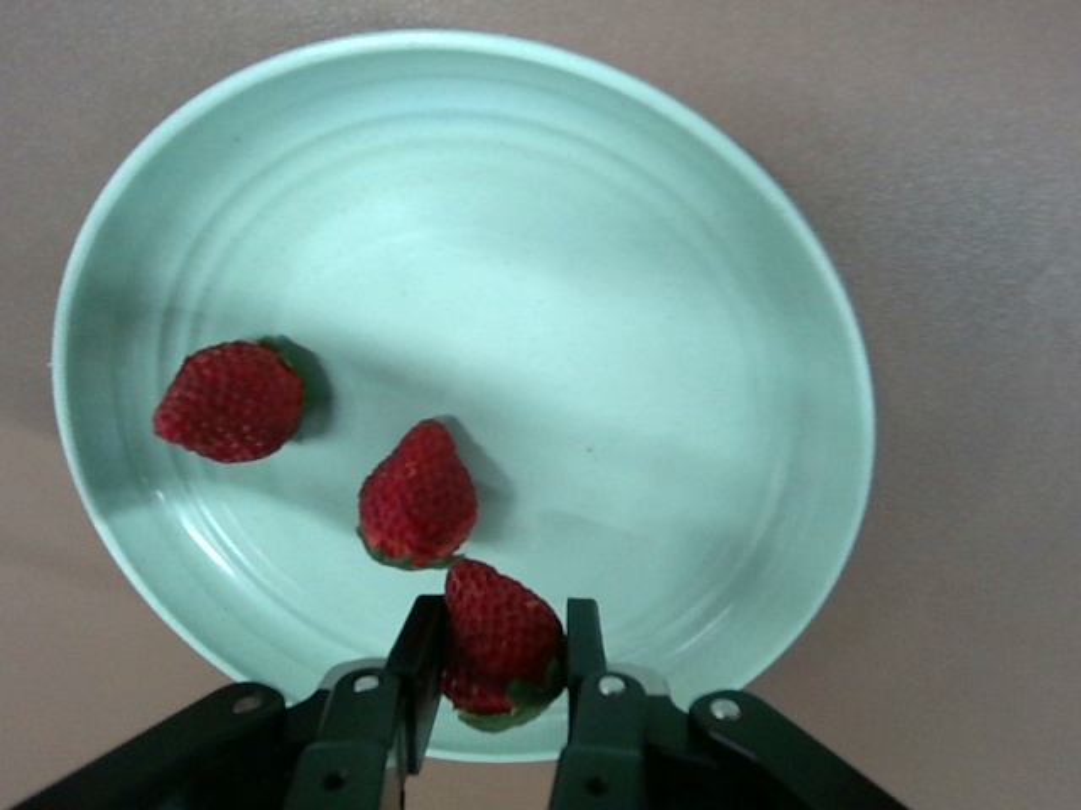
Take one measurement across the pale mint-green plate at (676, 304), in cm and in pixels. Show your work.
Actual size ≈ 18.7 cm
Opposite edges: (52, 362), (868, 372)
Size in pixels = √((868 - 52)² + (372 - 362)²) = 816 px
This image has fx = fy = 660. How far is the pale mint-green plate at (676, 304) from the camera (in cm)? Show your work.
Distance = focal length × actual size / size in pixels = 660 × 18.7 / 816 = 15.1 cm
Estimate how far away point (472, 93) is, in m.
0.136
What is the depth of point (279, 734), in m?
0.109
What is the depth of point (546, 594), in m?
0.201
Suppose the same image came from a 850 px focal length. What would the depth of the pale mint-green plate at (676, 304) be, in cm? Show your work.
Distance = focal length × actual size / size in pixels = 850 × 18.7 / 816 = 19.5 cm
